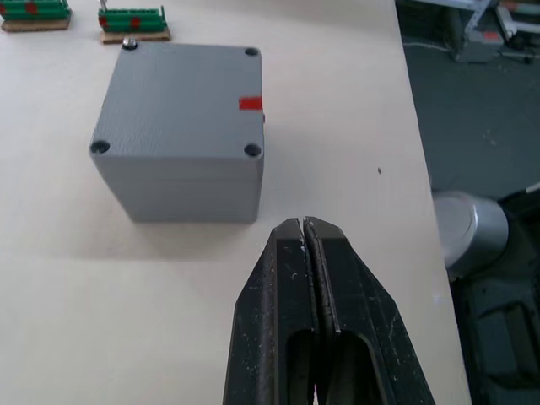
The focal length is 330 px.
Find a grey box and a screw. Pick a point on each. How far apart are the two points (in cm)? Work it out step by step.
Grey box: at (177, 147), depth ≈ 13.8 cm
Screw: at (128, 44), depth ≈ 16.6 cm
Gap across the image ≈ 6.6 cm
Depth gap = 16.6 − 13.8 = 2.8 cm
Total distance = √(gap across the image² + depth gap²) = √(6.6² + 2.8²) = 7.2 cm
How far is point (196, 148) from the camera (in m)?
0.139
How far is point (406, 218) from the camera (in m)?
0.198
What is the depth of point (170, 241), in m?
0.175
